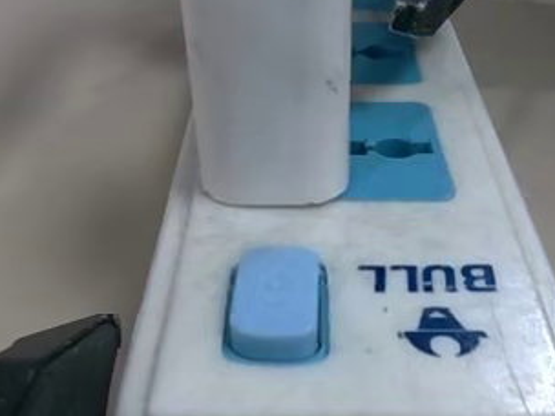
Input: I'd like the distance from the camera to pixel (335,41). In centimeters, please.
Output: Close to 10.2 cm.
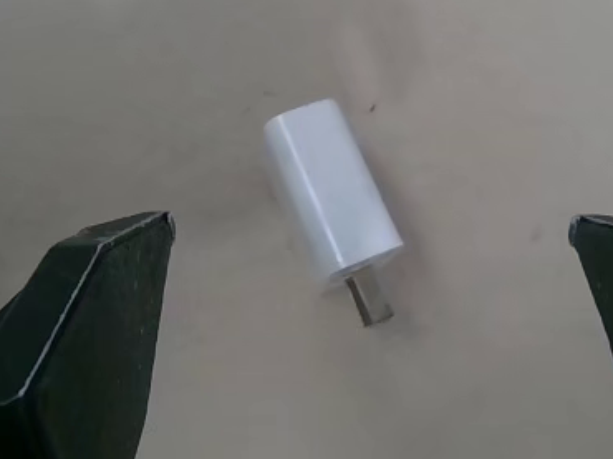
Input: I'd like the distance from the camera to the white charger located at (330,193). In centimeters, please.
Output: Close to 16.7 cm.
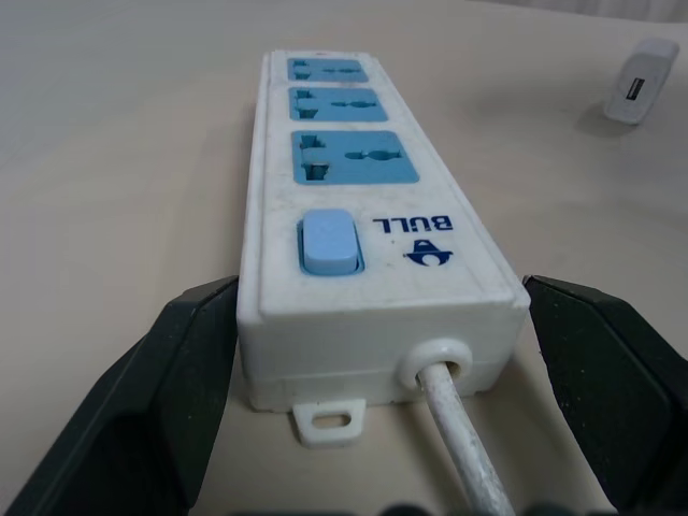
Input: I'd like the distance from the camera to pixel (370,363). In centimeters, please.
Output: Close to 8.6 cm.
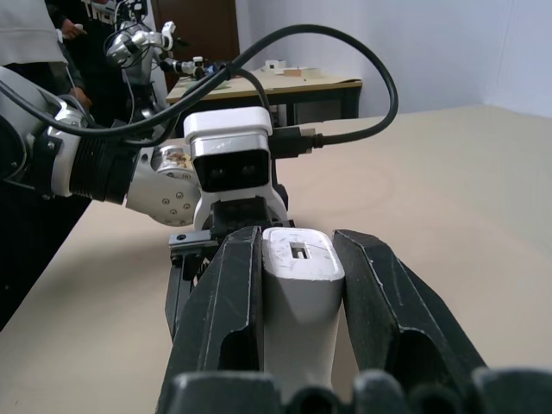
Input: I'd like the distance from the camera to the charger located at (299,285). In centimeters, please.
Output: Close to 8.3 cm.
